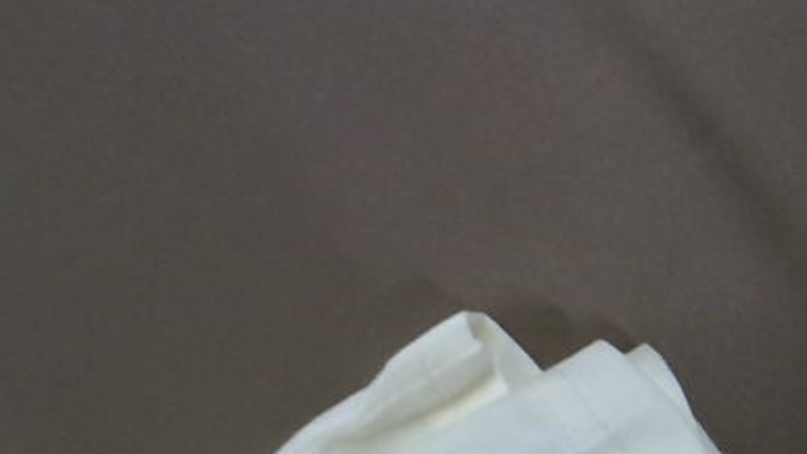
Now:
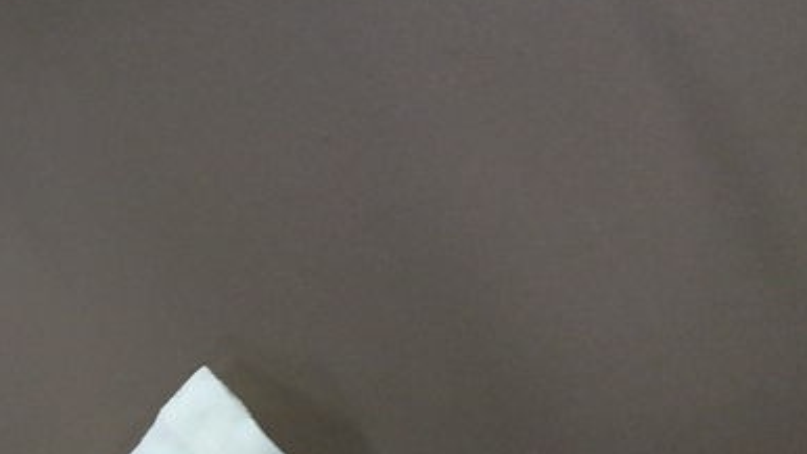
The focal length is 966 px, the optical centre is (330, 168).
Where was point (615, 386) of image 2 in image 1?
[754, 108]
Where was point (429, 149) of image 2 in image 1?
out of view
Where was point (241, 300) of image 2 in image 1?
[249, 81]
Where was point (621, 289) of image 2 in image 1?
out of view
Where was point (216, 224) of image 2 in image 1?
out of view
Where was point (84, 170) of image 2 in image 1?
out of view
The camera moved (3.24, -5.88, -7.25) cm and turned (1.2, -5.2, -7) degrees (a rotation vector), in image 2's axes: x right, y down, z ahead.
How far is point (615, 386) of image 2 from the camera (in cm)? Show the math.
Match in image 1: (754, 108)
Lens distortion: small
Corrected for the turn = (754, 108) rotated by (-1.2, 5.2, 7) degrees = (866, 186)
Disparity in x = 866 - 615 = 251 px
Pixels from centre = 866 - 330 = 536 px
Depth = (focal length × move right - pixels from centre × move ahead) / disparity = (966 × 3.24 - 536 × (-7.25)) / 251 = (3129.84 - (-3886)) / 251 = 7015.84 / 251 = 28.0 cm
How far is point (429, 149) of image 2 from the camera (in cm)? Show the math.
Match in image 1: out of view, so can't triangulate
Depth by eye ≈ 29.4 cm
